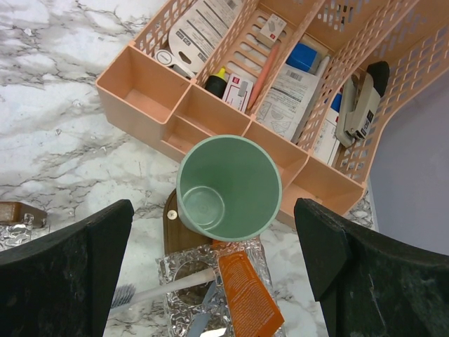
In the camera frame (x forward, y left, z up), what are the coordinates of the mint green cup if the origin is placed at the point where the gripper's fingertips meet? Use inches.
6.3, -0.4, 0.1
